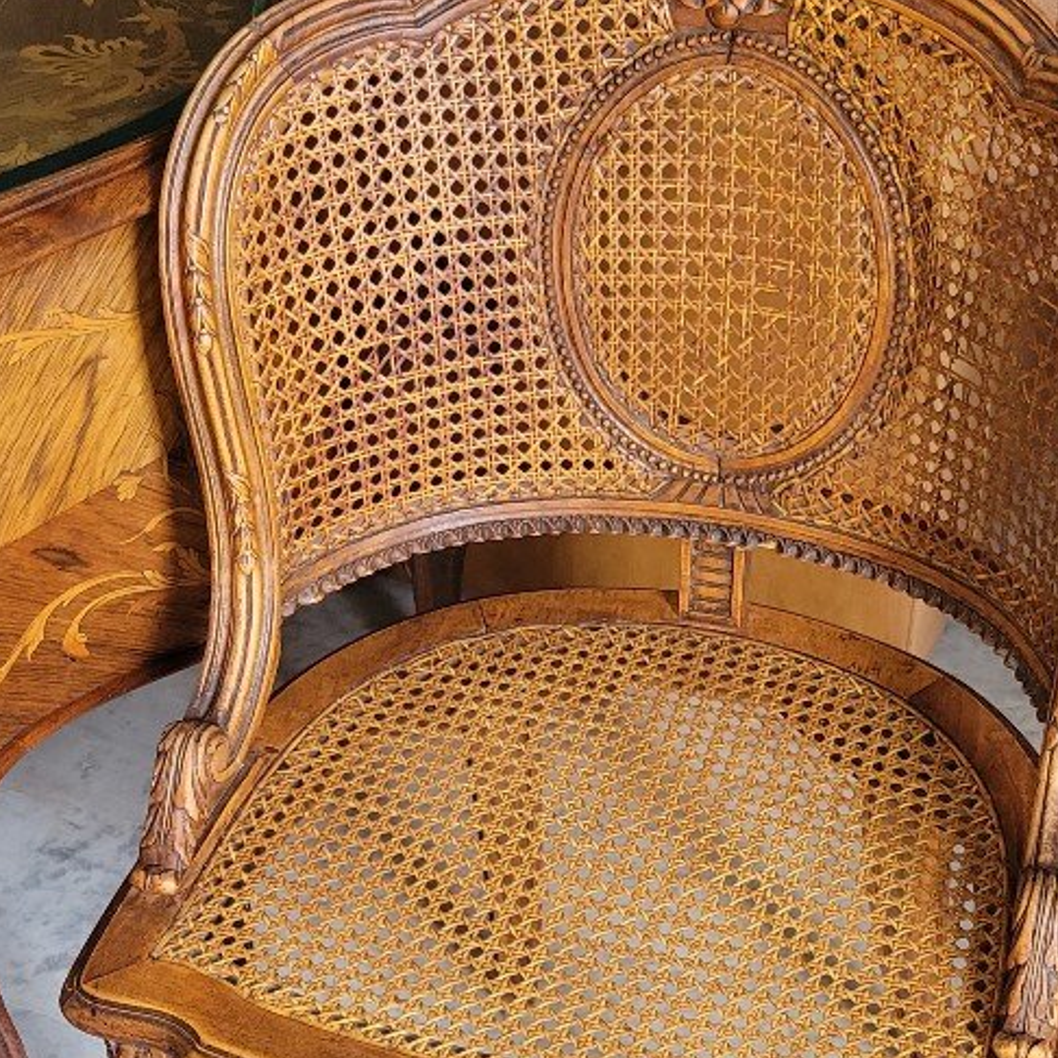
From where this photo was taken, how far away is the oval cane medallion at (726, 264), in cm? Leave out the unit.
144.9

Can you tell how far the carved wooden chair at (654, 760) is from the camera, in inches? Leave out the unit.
57.9

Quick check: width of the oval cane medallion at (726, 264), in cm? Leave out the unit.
18.4

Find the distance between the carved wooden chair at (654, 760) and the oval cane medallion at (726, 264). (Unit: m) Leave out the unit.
0.263

